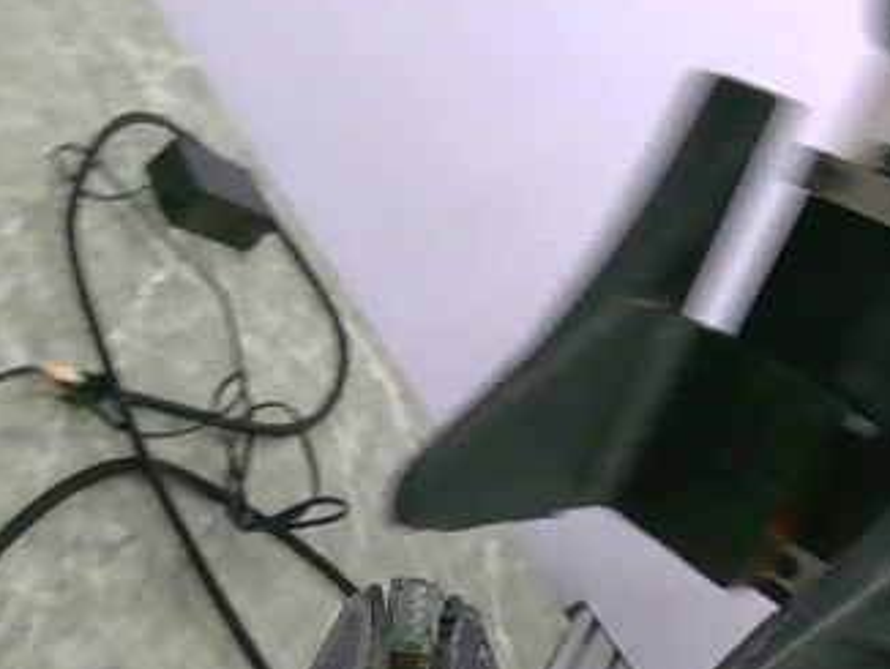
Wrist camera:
So how long's the plug at <211, 197>? I'd guess 80mm.
